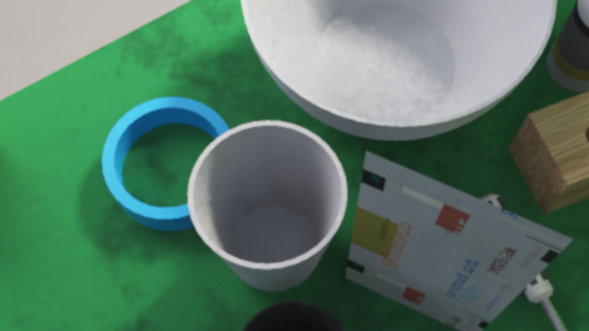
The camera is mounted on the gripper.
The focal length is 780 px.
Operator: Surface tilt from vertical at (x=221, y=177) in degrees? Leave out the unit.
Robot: 8
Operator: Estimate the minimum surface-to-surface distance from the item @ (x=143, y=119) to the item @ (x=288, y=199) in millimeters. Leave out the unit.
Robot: 11
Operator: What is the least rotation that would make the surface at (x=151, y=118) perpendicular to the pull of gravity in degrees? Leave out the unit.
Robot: 89
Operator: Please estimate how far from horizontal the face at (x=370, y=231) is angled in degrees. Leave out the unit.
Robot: 90
